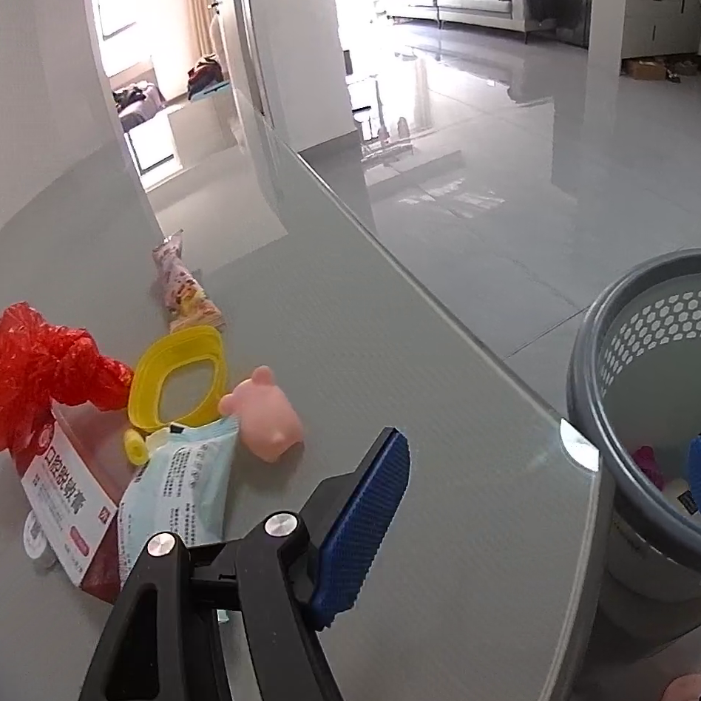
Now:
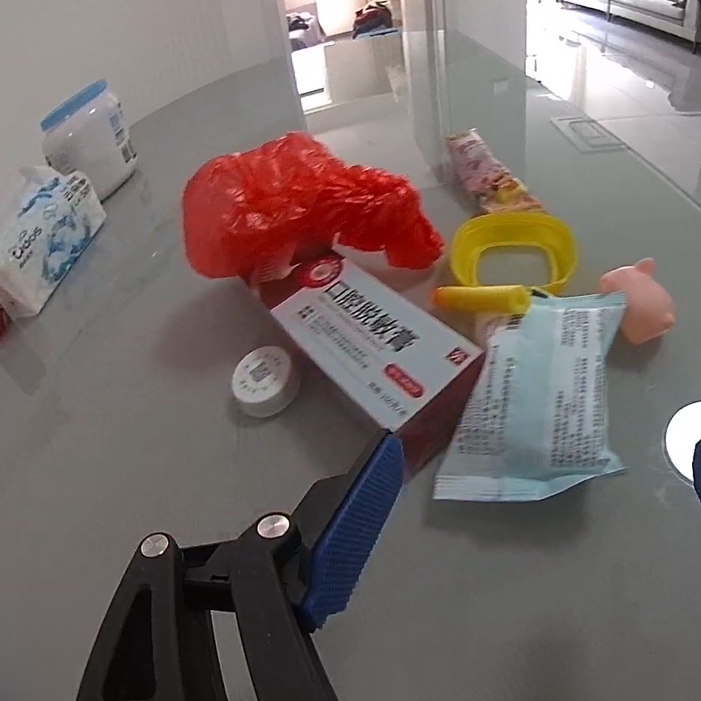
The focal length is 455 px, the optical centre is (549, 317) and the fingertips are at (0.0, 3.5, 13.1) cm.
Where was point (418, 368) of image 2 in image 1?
[85, 529]
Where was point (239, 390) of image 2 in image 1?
[27, 547]
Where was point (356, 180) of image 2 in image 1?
[48, 347]
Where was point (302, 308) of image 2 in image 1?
[34, 477]
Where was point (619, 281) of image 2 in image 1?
[236, 401]
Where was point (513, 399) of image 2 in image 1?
[133, 555]
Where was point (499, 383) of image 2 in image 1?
[126, 539]
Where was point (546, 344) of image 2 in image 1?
[153, 497]
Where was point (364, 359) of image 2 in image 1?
[61, 522]
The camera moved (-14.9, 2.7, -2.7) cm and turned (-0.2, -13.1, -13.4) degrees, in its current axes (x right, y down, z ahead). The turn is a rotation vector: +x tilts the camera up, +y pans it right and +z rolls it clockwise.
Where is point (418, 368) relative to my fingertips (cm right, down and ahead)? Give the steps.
Match in image 1: (85, 529)
Lens distortion: too large to triangulate
Estimated depth ~ 17.9 cm
Right of the camera ~ -5.4 cm
Down from the camera ~ 2.1 cm
Offset = (right, down, depth) - fingertips = (-5.4, 2.1, 17.9) - (0.0, 3.5, 13.1) = (-5.4, -1.4, 4.8) cm
Between the fingers? no
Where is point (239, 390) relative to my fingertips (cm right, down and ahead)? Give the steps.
Match in image 1: (27, 547)
Lens distortion: too large to triangulate
Estimated depth ~ 19.3 cm
Right of the camera ~ -16.1 cm
Down from the camera ~ 3.8 cm
Offset = (right, down, depth) - fingertips = (-16.1, 3.8, 19.3) - (0.0, 3.5, 13.1) = (-16.1, 0.3, 6.2) cm
Between the fingers? no
